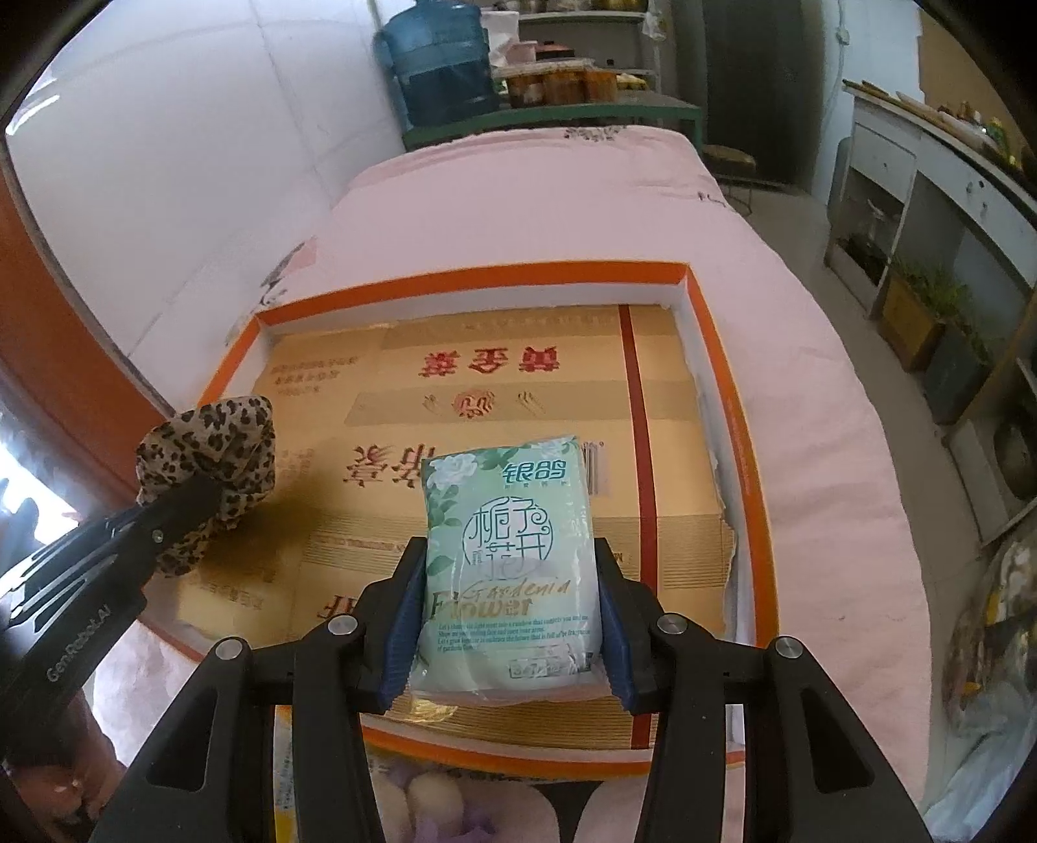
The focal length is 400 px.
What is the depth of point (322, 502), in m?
0.17
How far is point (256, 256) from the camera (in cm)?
38.3
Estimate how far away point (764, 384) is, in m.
0.18
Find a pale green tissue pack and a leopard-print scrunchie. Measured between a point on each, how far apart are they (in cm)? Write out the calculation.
Pale green tissue pack: pixel (512, 616), depth ≈ 9.4 cm
Leopard-print scrunchie: pixel (225, 440), depth ≈ 13.6 cm
Offset across the image ≈ 12.8 cm
Depth offset = 13.6 - 9.4 = 4.2 cm
Straight-line distance = √(offset across the image² + depth offset²) = √(12.8² + 4.2²) = 13.5 cm
